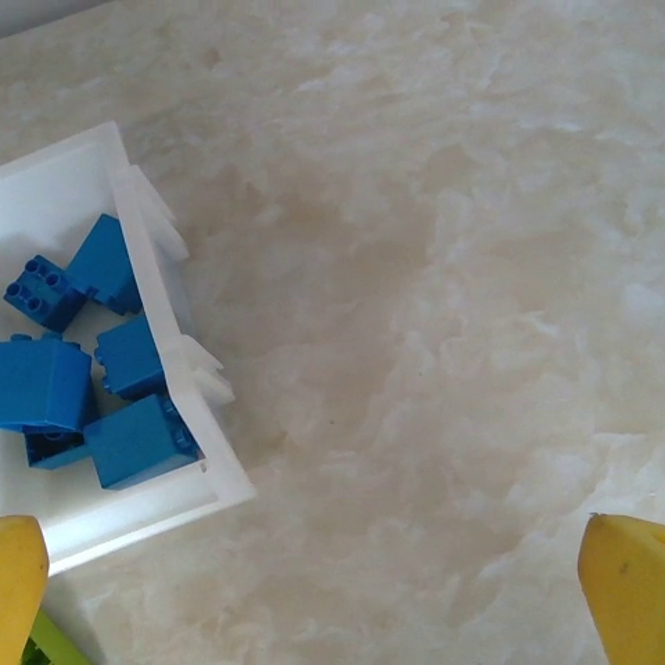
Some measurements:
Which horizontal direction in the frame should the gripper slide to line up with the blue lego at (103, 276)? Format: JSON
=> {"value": "left"}
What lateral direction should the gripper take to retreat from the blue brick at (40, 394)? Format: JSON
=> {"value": "right"}
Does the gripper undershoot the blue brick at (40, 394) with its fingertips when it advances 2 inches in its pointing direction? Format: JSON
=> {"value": true}
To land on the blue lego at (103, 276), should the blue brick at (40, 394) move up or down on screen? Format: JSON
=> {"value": "up"}
